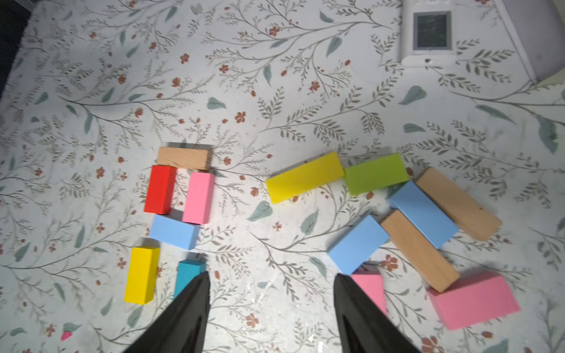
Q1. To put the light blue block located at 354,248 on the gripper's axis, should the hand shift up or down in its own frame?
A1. down

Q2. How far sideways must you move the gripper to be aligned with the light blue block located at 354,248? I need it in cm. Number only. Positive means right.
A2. +8.2

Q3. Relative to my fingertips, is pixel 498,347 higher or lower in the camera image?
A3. lower

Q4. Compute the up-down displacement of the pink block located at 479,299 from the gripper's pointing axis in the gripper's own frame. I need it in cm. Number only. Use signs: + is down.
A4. +8.8

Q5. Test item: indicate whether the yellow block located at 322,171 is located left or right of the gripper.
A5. right

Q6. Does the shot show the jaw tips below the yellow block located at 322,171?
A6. yes

